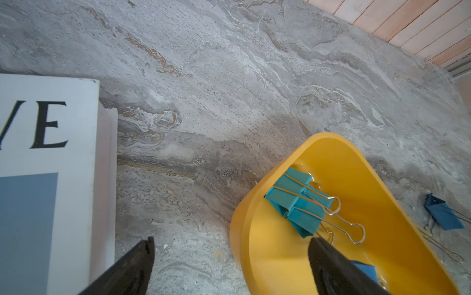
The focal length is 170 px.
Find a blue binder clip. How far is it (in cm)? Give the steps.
Location: (300, 202)
Edge pixels: (298, 232), (334, 196)
Size in pixels = √((334 - 298)² + (232 - 196)²) = 51 px
Physical size ≈ 5.3 cm
Distance from the camera = focal length · physical size / size in pixels = 170 · 5.3 / 51 = 17.7 cm
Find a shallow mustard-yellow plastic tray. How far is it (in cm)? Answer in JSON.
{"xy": [268, 248], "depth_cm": 17.5}
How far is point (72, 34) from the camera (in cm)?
16.8
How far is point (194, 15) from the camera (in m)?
0.223
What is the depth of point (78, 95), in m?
0.118
